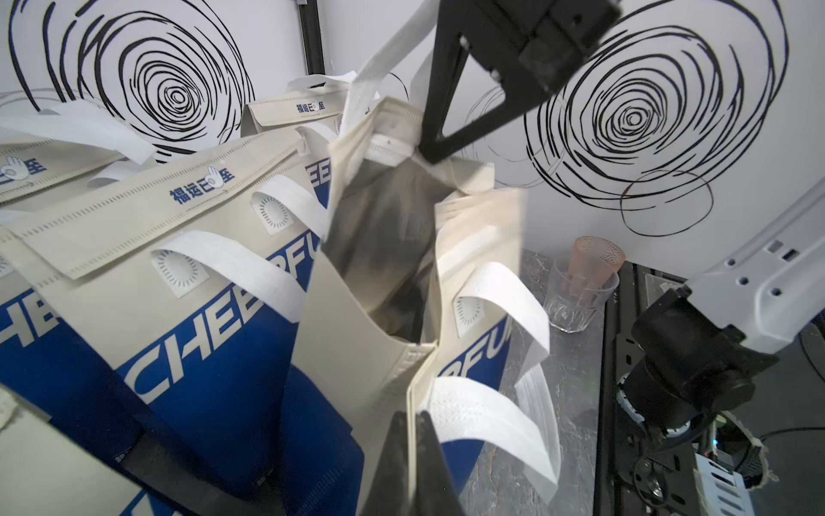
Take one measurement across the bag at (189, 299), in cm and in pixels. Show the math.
Actual span ≈ 26.3 cm
Edges: (142, 172), (257, 482)
Span in pixels = √((257 - 142)² + (482 - 172)²) = 331 px
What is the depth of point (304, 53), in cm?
68.4
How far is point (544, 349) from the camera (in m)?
0.154
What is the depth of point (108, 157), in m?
0.230
